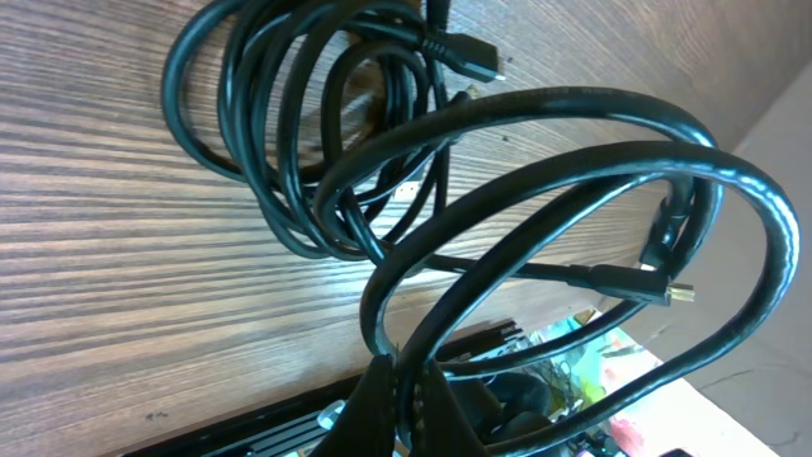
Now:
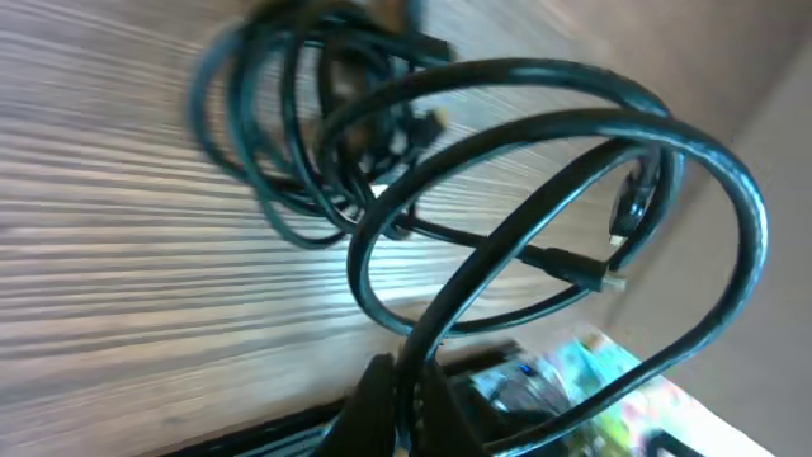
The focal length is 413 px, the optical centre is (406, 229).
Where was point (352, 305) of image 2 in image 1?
[351, 295]
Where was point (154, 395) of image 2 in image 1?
[133, 393]
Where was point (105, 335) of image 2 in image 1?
[73, 337]
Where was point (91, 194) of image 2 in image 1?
[43, 185]
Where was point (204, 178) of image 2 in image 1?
[182, 163]
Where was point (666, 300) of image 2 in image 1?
hidden
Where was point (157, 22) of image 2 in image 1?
out of view
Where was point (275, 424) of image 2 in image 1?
[266, 412]
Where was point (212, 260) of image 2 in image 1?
[195, 254]
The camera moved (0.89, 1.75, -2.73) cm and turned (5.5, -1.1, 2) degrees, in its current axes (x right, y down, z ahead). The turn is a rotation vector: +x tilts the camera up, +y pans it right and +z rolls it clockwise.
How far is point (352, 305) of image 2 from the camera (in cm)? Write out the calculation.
Same point in image 1: (351, 295)
Lens distortion: small
Corrected for the turn = (351, 295) rotated by (-5.5, 1.1, -2) degrees = (361, 338)
Shift in y = 338 - 305 = 33 px
Pixels from centre = 338 - 229 = 109 px
Depth = (focal length · move down - pixels from centre · move ahead) / shift = (413 · 1.75 - 109 · (-2.73)) / 33 = (722.75 - (-297.57)) / 33 = 1020.32 / 33 = 30.9 cm
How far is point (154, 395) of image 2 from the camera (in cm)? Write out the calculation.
Same point in image 1: (133, 393)
Lens distortion: small
Corrected for the turn = (133, 393) rotated by (-5.5, 1.1, -2) degrees = (139, 448)
Shift in y = 448 - 395 = 53 px
Pixels from centre = 448 - 229 = 219 px
Depth = (focal length · move down - pixels from centre · move ahead) / shift = (413 · 1.75 - 219 · (-2.73)) / 53 = (722.75 - (-597.87)) / 53 = 1320.62 / 53 = 24.9 cm
